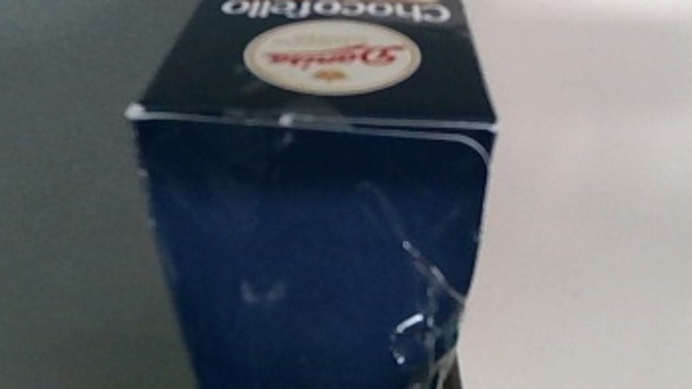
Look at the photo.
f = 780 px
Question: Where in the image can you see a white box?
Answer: No white box visible.

